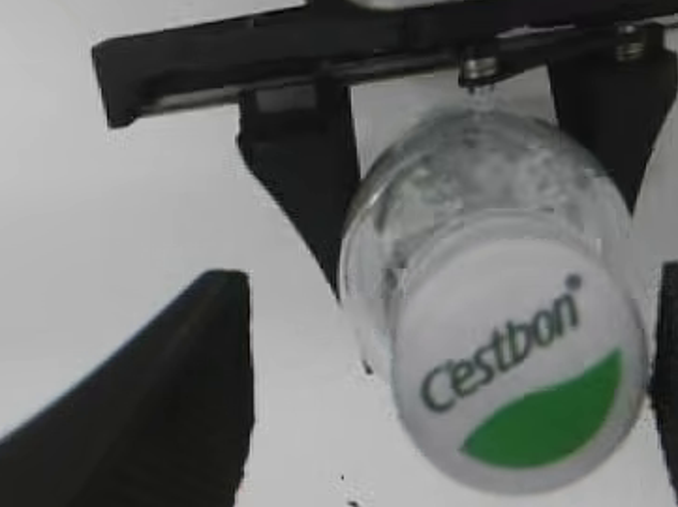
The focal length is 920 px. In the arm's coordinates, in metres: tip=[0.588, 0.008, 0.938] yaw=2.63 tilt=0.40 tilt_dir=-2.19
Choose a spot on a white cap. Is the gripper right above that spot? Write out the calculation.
White cap: at (521, 376)
Going straight down, the gripper lands at: (460, 337)
Offset right in the image ≈ 0.005 m
Offset up in the image ≈ -0.002 m
Image right, in the arm's axes = (cos(yaw), sin(yaw)) = (cos(2.63), sin(2.63)) = (-0.872, 0.490)
Image up, in the arm's axes = (-sin(yaw), cos(yaw)) = (-0.490, -0.872)
Move = offset right × image right + offset up × image up = 0.005 × (-0.872, 0.490) + (-0.002) × (-0.490, -0.872) = (-0.003, 0.004) m
New position = tip + move = (0.588, 0.008) + (-0.003, 0.004) = (0.585, 0.012) m
Distance to move = √((-0.003)² + 0.004²) = 0.005 m
Lined up (within 0.02 m)? 0.005 < 0.02, so yes
